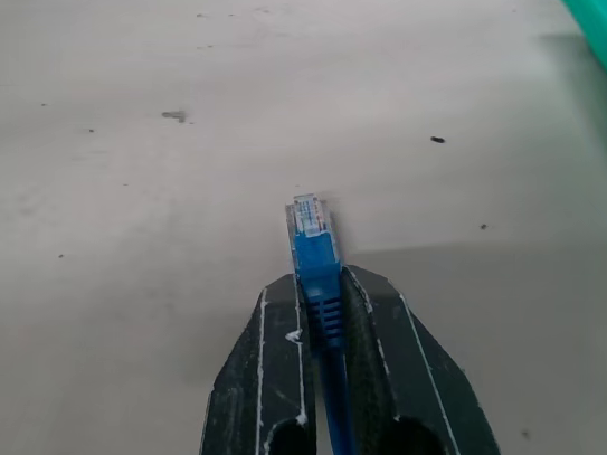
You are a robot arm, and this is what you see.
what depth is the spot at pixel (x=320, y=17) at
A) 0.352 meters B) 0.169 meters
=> B
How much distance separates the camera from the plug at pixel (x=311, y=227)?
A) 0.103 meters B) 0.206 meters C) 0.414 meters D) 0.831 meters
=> A
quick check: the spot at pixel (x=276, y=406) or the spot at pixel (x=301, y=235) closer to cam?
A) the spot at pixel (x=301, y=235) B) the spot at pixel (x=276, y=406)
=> B
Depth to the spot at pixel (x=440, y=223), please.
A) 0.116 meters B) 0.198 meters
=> A
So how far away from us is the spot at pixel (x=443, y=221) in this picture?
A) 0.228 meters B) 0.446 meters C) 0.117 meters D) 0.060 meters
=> C
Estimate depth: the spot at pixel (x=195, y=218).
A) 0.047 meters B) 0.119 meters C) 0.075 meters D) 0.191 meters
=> B
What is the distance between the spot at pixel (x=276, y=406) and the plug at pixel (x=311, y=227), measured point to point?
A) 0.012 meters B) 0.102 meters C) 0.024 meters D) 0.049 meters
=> D
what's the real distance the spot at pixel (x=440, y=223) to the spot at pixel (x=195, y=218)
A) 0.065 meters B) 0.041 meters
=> A
